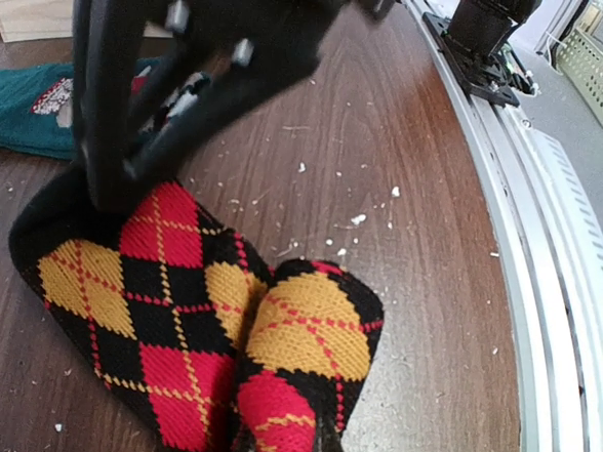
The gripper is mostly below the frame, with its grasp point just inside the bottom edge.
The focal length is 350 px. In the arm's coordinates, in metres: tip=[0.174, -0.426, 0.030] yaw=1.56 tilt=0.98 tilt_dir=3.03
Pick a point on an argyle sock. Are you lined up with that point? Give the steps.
Argyle sock: pixel (314, 335)
Where the gripper would land if lowered vertically: (278, 433)
Offset right in the image ≈ 0.004 m
Offset up in the image ≈ 0.025 m
Image right, in the arm's axes = (cos(yaw), sin(yaw)) = (cos(1.56), sin(1.56)) = (0.011, 1.000)
Image up, in the arm's axes = (-sin(yaw), cos(yaw)) = (-1.000, 0.011)
Move = offset right × image right + offset up × image up = 0.004 × (0.011, 1.000) + 0.025 × (-1.000, 0.011) = (-0.025, 0.004) m
Target = tip + move = (0.174, -0.426) + (-0.025, 0.004) = (0.149, -0.422) m
Length of the move = √((-0.025)² + 0.004²) = 0.025 m
Lined up (within 0.02 m)? 0.025 ≥ 0.02, so no
